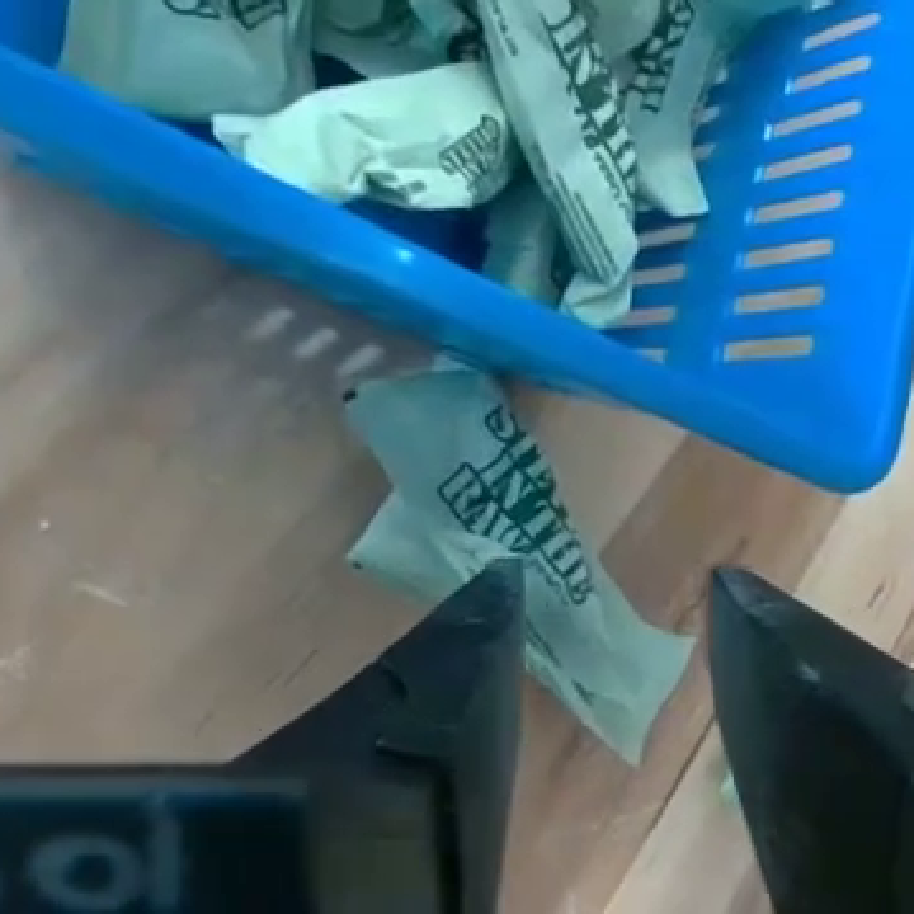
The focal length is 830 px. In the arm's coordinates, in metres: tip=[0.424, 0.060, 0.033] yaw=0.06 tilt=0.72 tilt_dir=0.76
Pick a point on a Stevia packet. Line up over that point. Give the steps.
Stevia packet: pixel (506, 519)
Going straight down, the gripper lands at: (536, 598)
Error right in the image: about -0.004 m
Error up in the image: about 0.012 m
Image right, in the arm's axes = (cos(yaw), sin(yaw)) = (cos(0.06), sin(0.06)) = (0.998, 0.060)
Image up, in the arm's axes = (-sin(yaw), cos(yaw)) = (-0.060, 0.998)
Move = error right * image right + error up * image up = -0.004 * (0.998, 0.060) + 0.012 * (-0.060, 0.998) = (-0.005, 0.012) m
Goal = tip + move = (0.424, 0.060) + (-0.005, 0.012) = (0.419, 0.072) m
Length of the move = sqrt((-0.005)^2 + 0.012^2) = 0.013 m
Lined up before moving (within 0.02 m)? 0.013 < 0.02, so yes
